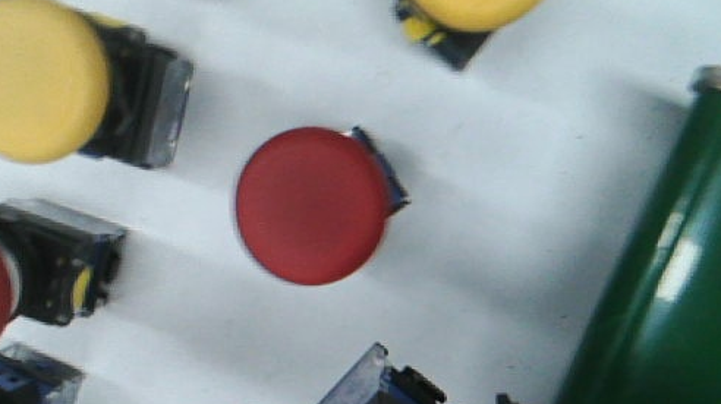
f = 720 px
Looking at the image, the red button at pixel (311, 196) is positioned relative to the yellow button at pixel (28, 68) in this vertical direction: down.
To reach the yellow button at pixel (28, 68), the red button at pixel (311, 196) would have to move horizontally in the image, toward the left.
